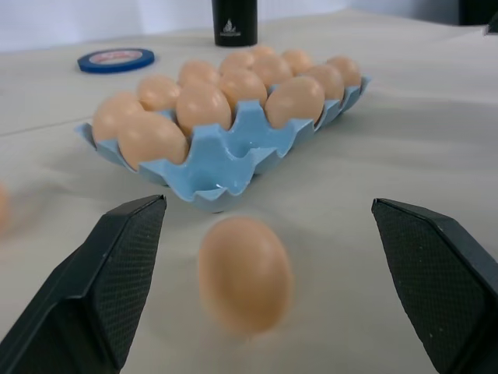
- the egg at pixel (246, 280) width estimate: 4.0 cm.
